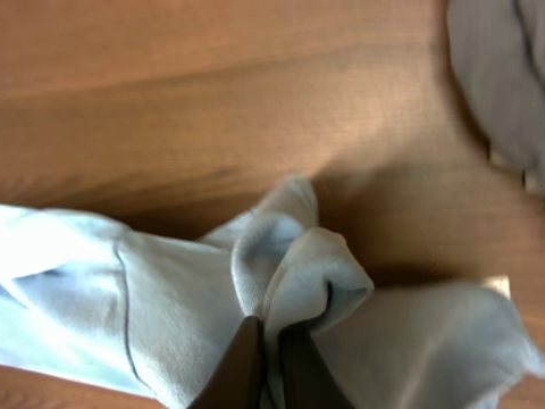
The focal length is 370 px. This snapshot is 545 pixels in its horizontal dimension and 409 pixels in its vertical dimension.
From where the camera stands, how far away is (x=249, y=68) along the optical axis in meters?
0.33

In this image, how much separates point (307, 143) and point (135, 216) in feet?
0.65

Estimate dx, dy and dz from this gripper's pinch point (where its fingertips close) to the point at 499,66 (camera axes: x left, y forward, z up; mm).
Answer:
(-141, 131, 120)

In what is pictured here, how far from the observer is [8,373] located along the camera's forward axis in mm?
483

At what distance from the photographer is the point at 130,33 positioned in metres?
0.36

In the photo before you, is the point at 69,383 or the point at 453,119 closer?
the point at 453,119

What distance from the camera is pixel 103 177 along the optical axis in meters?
0.39

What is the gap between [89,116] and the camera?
389 mm

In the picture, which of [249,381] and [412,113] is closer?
[249,381]

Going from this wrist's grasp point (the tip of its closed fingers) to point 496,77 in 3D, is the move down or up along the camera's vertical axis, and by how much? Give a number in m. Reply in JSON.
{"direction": "up", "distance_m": 0.114}

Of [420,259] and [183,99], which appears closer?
[420,259]

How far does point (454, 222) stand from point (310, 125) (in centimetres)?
14.4

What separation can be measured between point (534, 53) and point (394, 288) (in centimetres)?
19.8

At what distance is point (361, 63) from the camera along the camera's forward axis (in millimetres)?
303

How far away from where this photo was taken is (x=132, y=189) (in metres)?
0.39

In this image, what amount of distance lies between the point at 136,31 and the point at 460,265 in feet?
1.21

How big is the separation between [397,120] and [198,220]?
8.14 inches

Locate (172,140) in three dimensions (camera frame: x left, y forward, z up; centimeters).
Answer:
(9.9, 36.4, 6.3)

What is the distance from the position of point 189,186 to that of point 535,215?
0.30 meters

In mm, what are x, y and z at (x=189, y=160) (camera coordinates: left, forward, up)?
(82, 361, 43)

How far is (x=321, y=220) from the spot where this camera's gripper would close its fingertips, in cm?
24.0

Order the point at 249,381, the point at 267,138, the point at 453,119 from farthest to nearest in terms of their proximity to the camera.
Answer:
the point at 267,138 → the point at 453,119 → the point at 249,381

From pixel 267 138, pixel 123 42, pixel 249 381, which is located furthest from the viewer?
pixel 123 42

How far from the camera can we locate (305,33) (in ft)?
1.03

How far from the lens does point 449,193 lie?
0.30 meters

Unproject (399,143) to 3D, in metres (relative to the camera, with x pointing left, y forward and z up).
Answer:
(-0.104, 0.303, 0.050)

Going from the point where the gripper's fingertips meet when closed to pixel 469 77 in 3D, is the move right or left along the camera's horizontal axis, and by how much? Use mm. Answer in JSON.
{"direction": "right", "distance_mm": 129}
